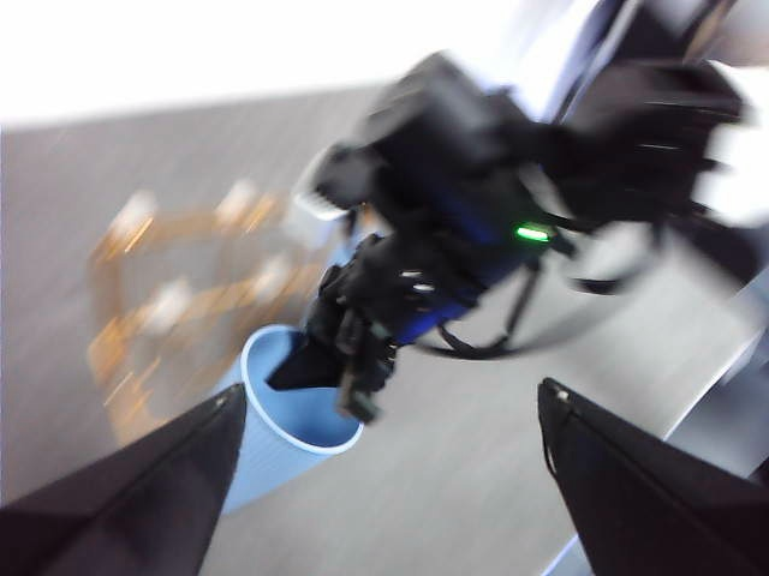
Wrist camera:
Prompt: move needed by the fingertips to reach the blue cup, gripper frame
Response: 6.8 centimetres left, then 16.3 centimetres down, then 22.5 centimetres forward

